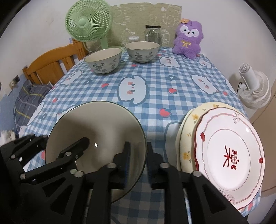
the depth at the yellow plate at 188,134?
[A] 28mm
[B] 61mm
[C] 13mm
[D] 133mm
[D] 133mm
please estimate depth for the spot at pixel 158,35
[A] 180mm
[B] 370mm
[B] 370mm
Please tell me the depth of the purple plush toy at 188,39 as seen from the camera.
[A] 2298mm
[B] 337mm
[C] 1212mm
[D] 639mm
[B] 337mm
What's the 3D distance the purple plush toy at 188,39 to the blue checked cloth at 148,89?
[A] 168mm
[B] 353mm
[C] 80mm
[B] 353mm
Which is nearer to us in this shot, the blue checked cloth at 148,89 or the spot at pixel 129,117?
[A] the blue checked cloth at 148,89
[B] the spot at pixel 129,117
[B] the spot at pixel 129,117
Would you say the spot at pixel 83,88 or the spot at pixel 218,153 is farther from the camera?
[A] the spot at pixel 218,153
[B] the spot at pixel 83,88
[B] the spot at pixel 83,88
From the camera's point of view, how much farther is the spot at pixel 135,71 than the spot at pixel 165,104?
[A] 92mm
[B] 29mm
[C] 16mm
[D] 52mm
[A] 92mm
